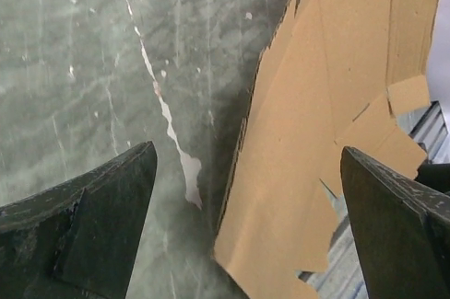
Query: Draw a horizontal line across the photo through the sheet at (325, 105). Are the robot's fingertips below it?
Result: Yes.
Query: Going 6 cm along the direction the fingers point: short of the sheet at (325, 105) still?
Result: yes
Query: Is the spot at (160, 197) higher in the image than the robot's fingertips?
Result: No.
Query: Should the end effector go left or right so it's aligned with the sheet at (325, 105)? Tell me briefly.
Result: Right, no doubt.
